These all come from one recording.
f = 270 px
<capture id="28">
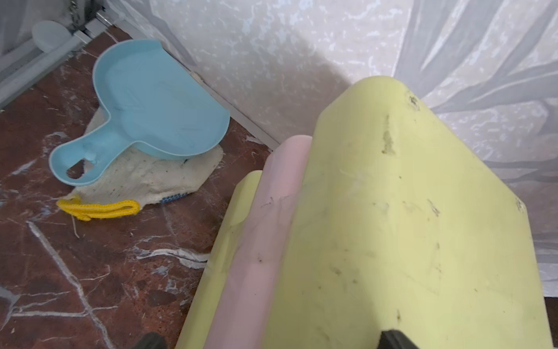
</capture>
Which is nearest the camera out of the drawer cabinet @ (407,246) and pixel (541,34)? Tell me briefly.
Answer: The drawer cabinet @ (407,246), it seems.
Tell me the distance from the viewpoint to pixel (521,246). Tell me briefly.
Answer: Approximately 7.8 inches.
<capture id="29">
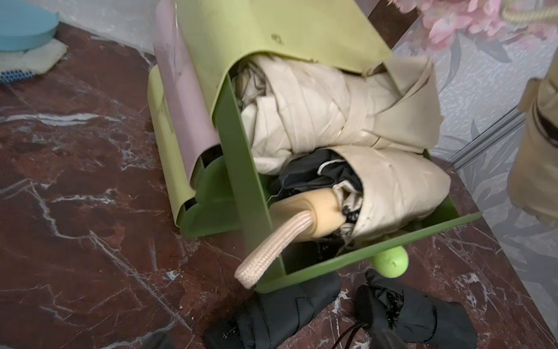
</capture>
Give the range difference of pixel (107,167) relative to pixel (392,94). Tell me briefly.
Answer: 4.0 inches more distance.
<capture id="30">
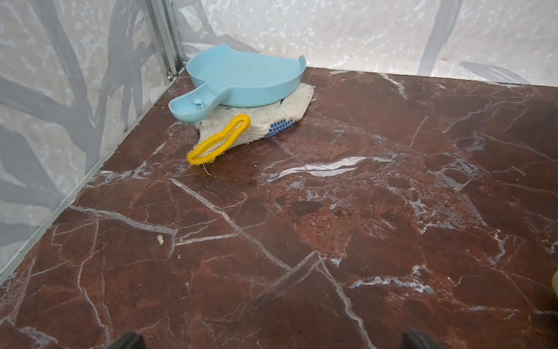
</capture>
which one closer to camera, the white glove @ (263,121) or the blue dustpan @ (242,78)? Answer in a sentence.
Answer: The white glove is closer.
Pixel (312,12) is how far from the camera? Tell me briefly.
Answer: Approximately 15.2 inches.
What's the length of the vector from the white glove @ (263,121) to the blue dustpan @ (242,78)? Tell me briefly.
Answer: Just about 3.6 inches.
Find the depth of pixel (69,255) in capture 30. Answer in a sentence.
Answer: The camera is 7.8 inches from pixel (69,255) in capture 30.
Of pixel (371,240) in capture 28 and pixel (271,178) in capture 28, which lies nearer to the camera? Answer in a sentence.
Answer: Pixel (371,240) in capture 28 is closest.
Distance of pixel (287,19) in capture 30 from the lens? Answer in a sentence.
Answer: I'd estimate 15.7 inches.
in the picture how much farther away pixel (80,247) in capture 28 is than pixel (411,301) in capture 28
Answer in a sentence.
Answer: Depth difference is 4.9 inches.
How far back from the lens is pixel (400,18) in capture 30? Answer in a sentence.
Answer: The camera is 14.6 inches from pixel (400,18) in capture 30.
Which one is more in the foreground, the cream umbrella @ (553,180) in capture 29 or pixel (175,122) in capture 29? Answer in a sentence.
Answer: The cream umbrella @ (553,180) in capture 29 is closest.
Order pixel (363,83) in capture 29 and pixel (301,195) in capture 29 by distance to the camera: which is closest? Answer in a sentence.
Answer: It looks like pixel (301,195) in capture 29 is nearer.
